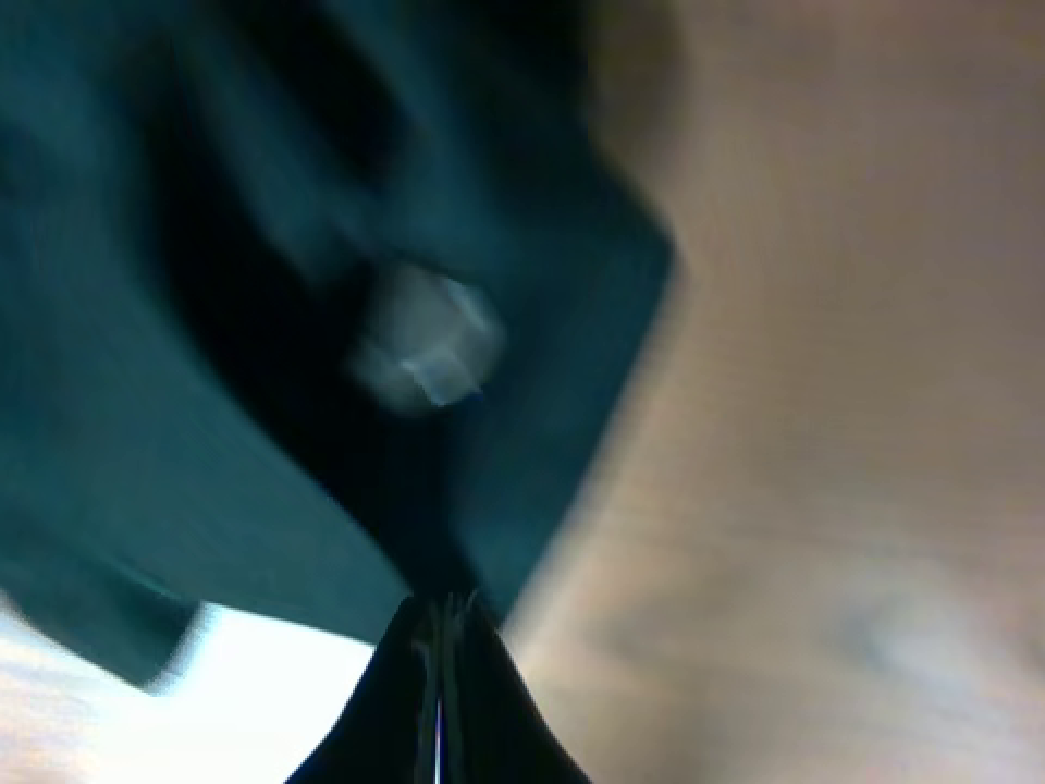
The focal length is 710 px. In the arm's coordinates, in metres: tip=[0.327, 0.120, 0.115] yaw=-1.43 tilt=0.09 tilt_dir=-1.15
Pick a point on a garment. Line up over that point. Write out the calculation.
Garment: at (64, 417)
Spot straight below the gripper: (408, 339)
Error right in the image ≈ -0.105 m
Error up in the image ≈ -0.022 m
Image right, in the arm's axes = (cos(yaw), sin(yaw)) = (cos(-1.43), sin(-1.43)) = (0.140, -0.990)
Image up, in the arm's axes = (-sin(yaw), cos(yaw)) = (0.990, 0.140)
Move = error right × image right + error up × image up = -0.105 × (0.140, -0.990) + (-0.022) × (0.990, 0.140) = (-0.036, 0.101) m
New position = tip + move = (0.327, 0.120) + (-0.036, 0.101) = (0.291, 0.221) m
Distance to move = √((-0.036)² + 0.101²) = 0.107 m
Already lined up (within 0.02 m)? 0.107 ≥ 0.02, so no
